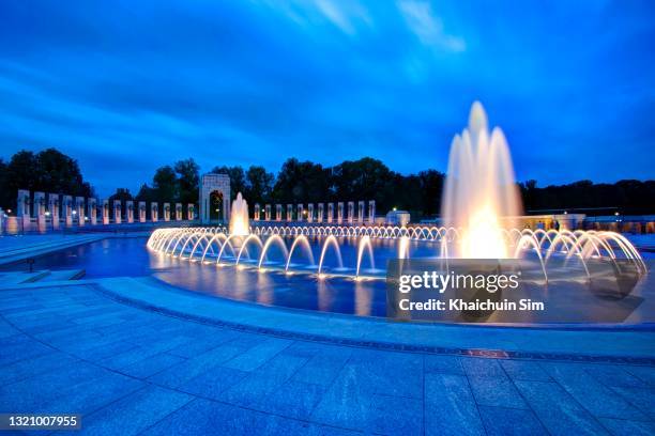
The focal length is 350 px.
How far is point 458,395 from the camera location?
12.1 feet

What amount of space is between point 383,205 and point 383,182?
10.9 metres

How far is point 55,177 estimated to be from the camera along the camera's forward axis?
6469 cm

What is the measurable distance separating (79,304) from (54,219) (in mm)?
43929

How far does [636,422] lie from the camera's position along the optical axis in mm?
3182

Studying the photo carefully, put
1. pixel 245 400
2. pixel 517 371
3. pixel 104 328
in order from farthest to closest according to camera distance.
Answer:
pixel 104 328, pixel 517 371, pixel 245 400

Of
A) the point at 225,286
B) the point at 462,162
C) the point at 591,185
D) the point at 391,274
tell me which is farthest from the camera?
the point at 591,185

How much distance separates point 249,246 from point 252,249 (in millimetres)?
3153

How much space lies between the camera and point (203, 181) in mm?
69250

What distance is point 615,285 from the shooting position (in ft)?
33.2

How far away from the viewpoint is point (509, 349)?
4.88m

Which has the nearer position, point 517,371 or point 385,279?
point 517,371

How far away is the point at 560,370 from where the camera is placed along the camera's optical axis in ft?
14.1

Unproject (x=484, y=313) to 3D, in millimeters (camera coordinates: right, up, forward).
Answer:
(3291, -2011, 7363)

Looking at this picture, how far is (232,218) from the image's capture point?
52.6m

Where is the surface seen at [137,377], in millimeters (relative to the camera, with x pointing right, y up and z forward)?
(-2230, -1878, 4117)

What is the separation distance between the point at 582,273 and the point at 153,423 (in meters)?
13.8

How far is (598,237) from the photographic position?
2077 cm

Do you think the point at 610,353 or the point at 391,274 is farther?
the point at 391,274

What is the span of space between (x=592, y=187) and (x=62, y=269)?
72.0 metres

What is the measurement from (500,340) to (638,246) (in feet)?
71.3

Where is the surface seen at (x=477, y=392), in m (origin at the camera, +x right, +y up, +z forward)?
(1.61, -1.88, 3.76)
